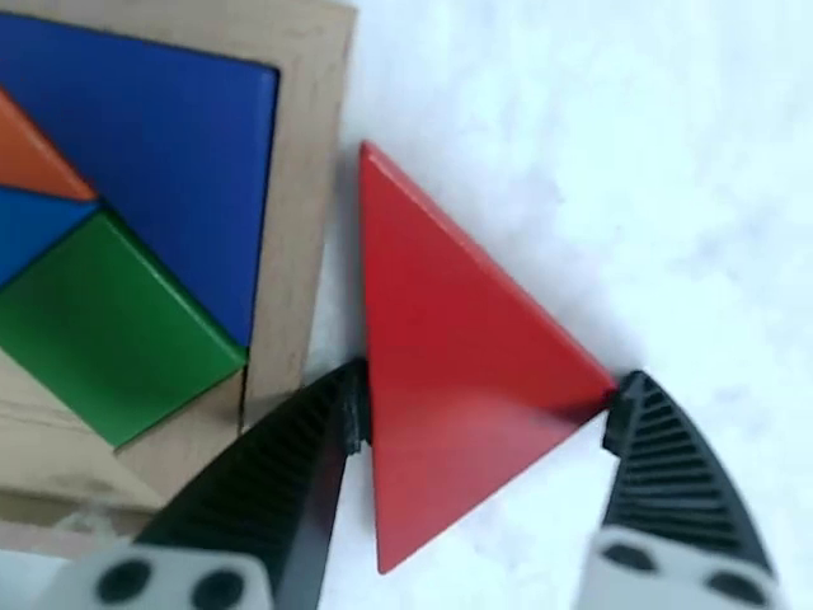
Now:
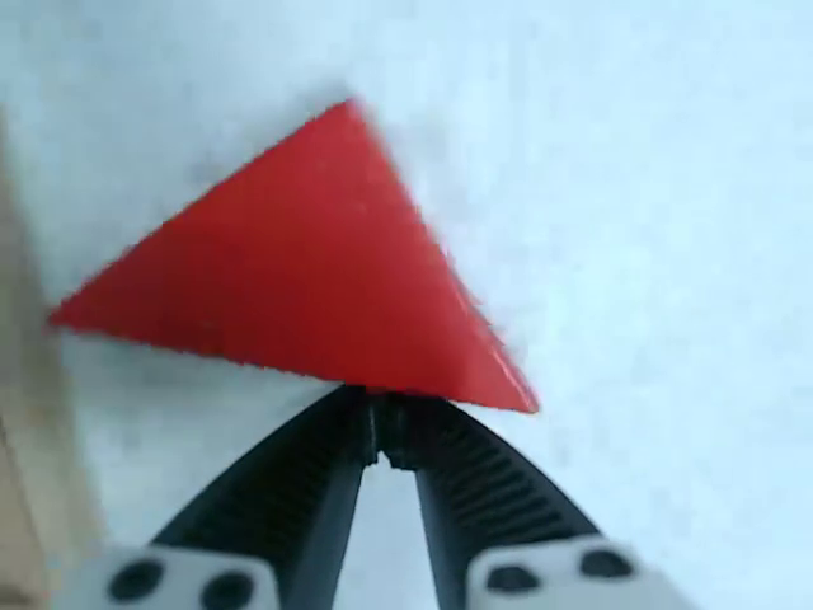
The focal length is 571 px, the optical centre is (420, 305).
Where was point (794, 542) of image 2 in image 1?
out of view
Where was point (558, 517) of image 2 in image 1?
on the gripper
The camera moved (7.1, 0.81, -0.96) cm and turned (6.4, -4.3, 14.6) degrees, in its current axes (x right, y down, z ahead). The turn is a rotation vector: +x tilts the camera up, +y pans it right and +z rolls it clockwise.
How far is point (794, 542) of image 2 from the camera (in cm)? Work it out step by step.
Same point in image 1: out of view, so can't triangulate
Depth ≈ 14.7 cm
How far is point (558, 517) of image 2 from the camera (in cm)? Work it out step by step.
Same point in image 1: it moves with the camera, so can't triangulate
Depth ≈ 8.9 cm
